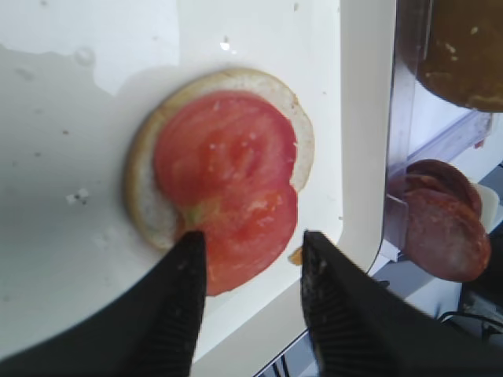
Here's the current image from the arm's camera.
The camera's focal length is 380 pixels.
**For the tray at (365, 118), give the up-or-down offset from the gripper's boresight in the wrist image.**
up by 2.2cm

